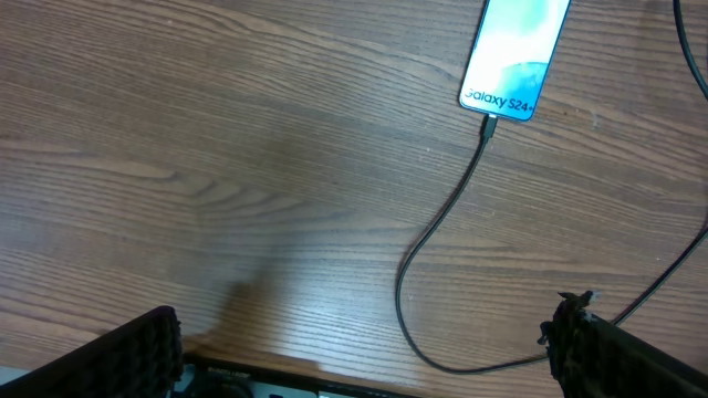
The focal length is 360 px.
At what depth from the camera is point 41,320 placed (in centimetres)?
39.6

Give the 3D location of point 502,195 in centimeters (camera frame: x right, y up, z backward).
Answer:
(15.4, 0.5, -37.5)

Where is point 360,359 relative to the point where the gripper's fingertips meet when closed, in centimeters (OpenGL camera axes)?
(0.7, -15.1, -31.9)

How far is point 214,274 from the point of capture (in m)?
0.39

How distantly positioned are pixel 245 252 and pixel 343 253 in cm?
10.5

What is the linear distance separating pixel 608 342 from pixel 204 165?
0.36 metres

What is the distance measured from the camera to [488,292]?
399mm

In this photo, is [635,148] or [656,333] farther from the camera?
[656,333]

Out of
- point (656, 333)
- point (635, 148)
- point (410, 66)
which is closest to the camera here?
point (410, 66)

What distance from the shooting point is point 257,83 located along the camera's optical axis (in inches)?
13.57

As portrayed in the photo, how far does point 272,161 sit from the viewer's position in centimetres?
36.1

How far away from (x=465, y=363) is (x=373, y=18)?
1.271ft

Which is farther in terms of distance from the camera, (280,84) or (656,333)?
(656,333)

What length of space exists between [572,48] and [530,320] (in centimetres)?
29.1

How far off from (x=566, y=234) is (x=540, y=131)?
11.8cm

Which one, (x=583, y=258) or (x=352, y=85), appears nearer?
(x=352, y=85)

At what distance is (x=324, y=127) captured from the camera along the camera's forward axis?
35.5cm

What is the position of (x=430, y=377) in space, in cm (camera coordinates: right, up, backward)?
(8.9, -21.0, -42.2)

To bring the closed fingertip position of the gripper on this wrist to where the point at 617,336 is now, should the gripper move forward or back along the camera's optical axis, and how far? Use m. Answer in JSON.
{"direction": "back", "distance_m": 0.022}

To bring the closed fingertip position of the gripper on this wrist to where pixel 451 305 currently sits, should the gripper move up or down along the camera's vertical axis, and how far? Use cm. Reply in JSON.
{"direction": "down", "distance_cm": 8.5}

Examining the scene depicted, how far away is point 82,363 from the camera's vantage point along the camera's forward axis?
0.06 m

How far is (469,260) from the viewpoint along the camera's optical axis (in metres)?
0.39

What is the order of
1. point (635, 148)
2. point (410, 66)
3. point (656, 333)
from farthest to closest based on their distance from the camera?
point (656, 333), point (635, 148), point (410, 66)

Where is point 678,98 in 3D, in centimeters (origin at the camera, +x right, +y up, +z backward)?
(32.4, 10.1, -35.7)

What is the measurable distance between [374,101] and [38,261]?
1.291 feet

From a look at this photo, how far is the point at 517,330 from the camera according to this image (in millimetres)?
411

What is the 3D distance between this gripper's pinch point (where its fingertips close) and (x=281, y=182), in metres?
0.29
